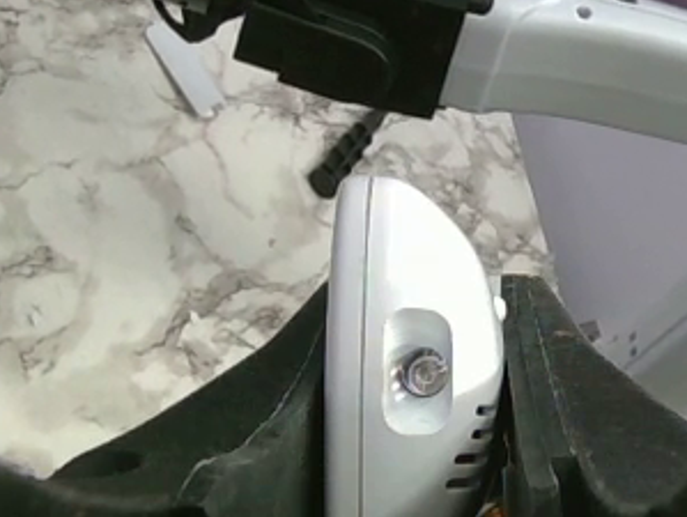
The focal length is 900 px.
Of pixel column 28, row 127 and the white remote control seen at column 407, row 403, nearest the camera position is the white remote control seen at column 407, row 403.
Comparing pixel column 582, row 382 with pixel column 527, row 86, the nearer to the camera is pixel column 582, row 382.
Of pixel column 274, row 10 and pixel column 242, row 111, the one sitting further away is pixel column 242, row 111.
